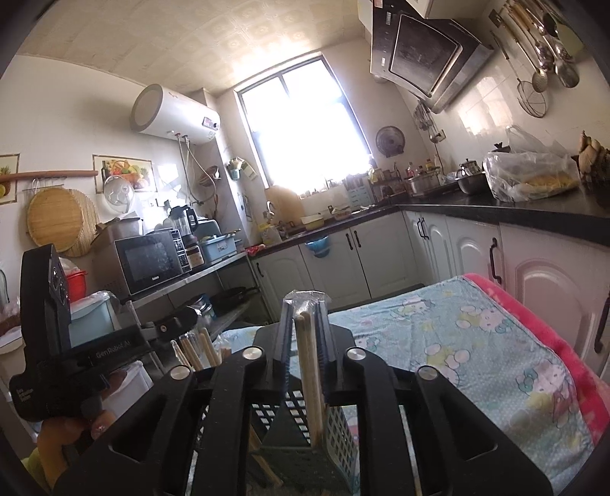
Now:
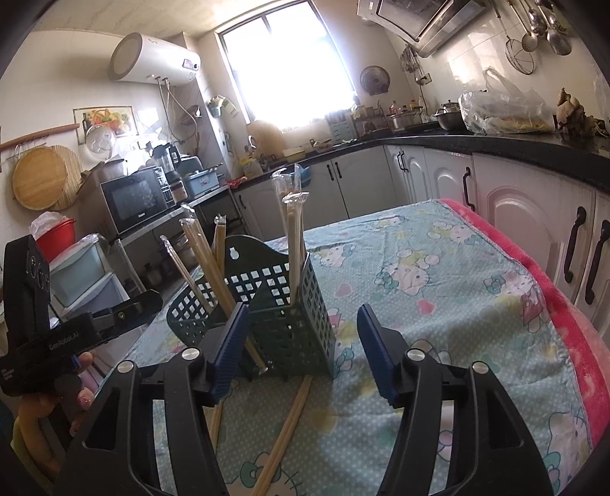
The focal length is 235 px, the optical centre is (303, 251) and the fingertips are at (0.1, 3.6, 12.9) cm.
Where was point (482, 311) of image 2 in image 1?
[513, 418]
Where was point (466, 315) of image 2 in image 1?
[497, 424]
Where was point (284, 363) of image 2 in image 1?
[301, 480]
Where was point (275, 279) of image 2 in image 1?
[295, 402]
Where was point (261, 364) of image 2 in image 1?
[276, 479]
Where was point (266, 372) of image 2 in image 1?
[281, 485]
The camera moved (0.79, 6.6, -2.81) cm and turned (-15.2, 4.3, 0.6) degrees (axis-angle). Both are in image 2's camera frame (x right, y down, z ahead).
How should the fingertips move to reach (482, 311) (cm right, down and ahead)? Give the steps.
Match in image 1: (513, 418)
Lens distortion: too large to triangulate
Depth by eye ≈ 20.3 cm
Right of the camera ≈ 20.5 cm
Down from the camera ≈ 6.9 cm
Offset = (right, down, depth) − fingertips = (20.5, 6.9, 20.3) − (0.1, 3.6, 12.9) = (20.4, 3.3, 7.4) cm
Between the fingers? no
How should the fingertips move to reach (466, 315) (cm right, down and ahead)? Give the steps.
Match in image 1: (497, 424)
Lens distortion: too large to triangulate
Depth by eye ≈ 21.4 cm
Right of the camera ≈ 18.8 cm
Down from the camera ≈ 7.4 cm
Offset = (right, down, depth) − fingertips = (18.8, 7.4, 21.4) − (0.1, 3.6, 12.9) = (18.7, 3.8, 8.5) cm
Between the fingers? no
